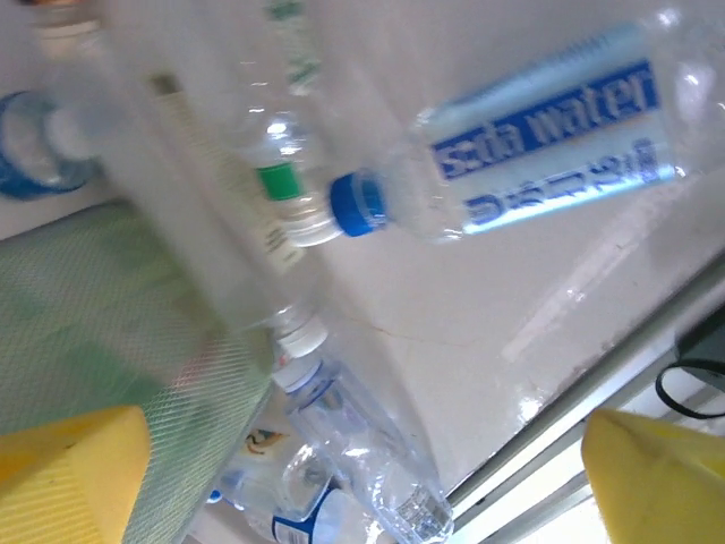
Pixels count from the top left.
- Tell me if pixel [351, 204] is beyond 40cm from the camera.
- No.
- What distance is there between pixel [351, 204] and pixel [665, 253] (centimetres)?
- 15.6cm.
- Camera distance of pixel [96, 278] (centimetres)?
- 24.3cm.
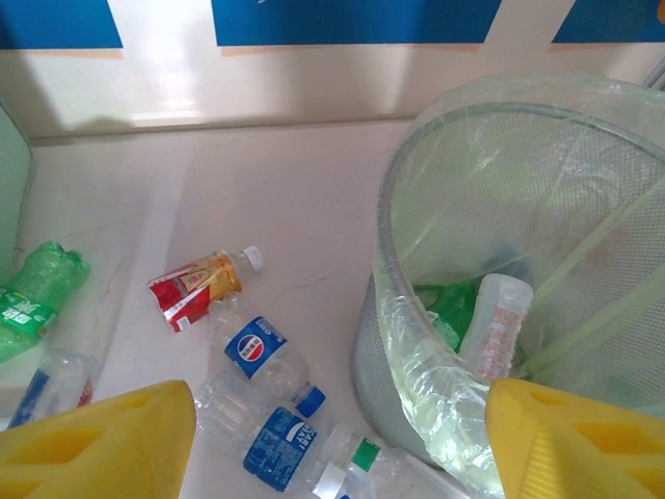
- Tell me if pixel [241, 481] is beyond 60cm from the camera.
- No.
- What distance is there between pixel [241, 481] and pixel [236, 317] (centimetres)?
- 16.3cm.
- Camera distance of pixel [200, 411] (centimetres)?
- 40.1cm.
